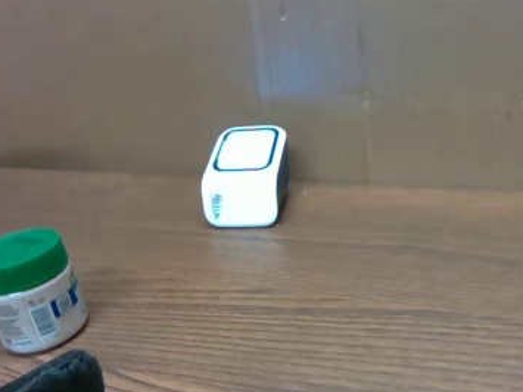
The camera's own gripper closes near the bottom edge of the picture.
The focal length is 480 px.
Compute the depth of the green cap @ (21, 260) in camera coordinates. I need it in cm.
36.8 centimeters

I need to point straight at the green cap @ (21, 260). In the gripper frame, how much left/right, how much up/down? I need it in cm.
left 24.4 centimeters, down 12.3 centimeters

